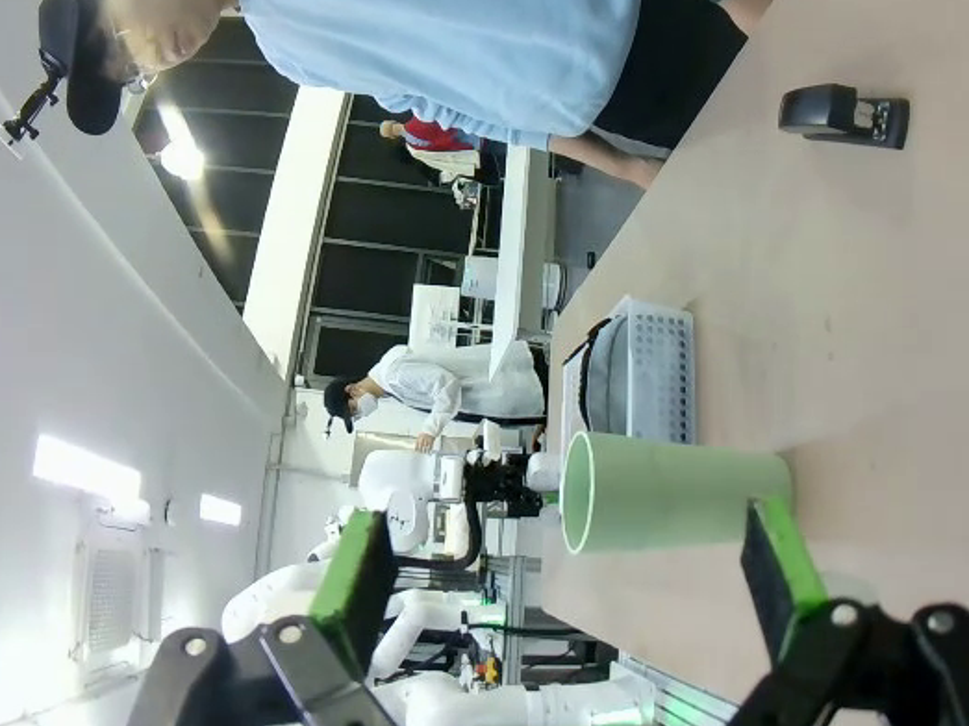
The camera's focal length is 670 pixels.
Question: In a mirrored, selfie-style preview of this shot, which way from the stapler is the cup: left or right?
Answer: right

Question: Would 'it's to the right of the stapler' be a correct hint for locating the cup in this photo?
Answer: no

